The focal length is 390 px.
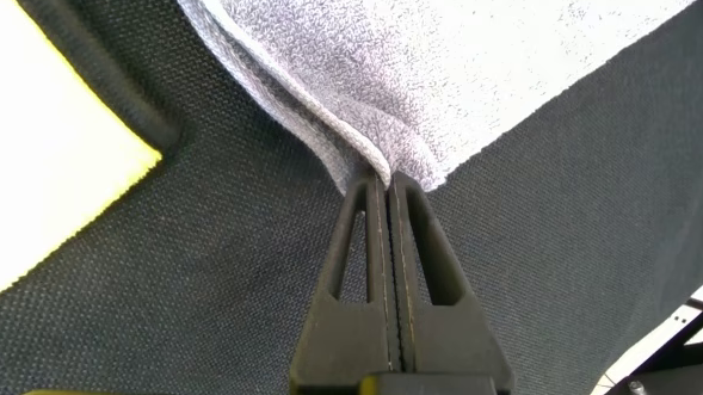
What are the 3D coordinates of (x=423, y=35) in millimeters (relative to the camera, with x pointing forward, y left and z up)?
(138, -25, 58)

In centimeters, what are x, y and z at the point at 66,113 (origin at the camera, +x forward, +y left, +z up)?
(10.0, 7.6, 2.2)

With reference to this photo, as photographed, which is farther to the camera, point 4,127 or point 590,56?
point 590,56

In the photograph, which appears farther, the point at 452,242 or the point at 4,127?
the point at 452,242

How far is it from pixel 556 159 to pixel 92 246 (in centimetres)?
19.5

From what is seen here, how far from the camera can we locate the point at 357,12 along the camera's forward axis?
126mm

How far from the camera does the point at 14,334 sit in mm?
103

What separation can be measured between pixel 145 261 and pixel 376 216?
0.235ft

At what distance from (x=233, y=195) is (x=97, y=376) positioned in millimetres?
69

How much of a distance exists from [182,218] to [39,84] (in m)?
0.05

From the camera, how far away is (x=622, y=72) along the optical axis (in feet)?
0.66

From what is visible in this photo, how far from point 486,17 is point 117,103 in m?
0.13

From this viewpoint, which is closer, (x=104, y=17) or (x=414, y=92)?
(x=104, y=17)

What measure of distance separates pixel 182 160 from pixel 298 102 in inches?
1.58

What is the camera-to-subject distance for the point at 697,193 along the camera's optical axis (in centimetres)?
25.6

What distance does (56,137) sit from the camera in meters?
0.10

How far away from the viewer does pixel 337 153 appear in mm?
128

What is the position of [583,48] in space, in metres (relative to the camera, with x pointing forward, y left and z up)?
(0.175, -0.104, 0.067)

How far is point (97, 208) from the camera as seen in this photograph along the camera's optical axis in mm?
106

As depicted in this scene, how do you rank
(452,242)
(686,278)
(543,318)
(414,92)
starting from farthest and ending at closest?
(686,278)
(543,318)
(452,242)
(414,92)

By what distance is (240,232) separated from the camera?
127 millimetres

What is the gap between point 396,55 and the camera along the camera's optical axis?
0.13m

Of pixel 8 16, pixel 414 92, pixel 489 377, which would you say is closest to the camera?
pixel 489 377
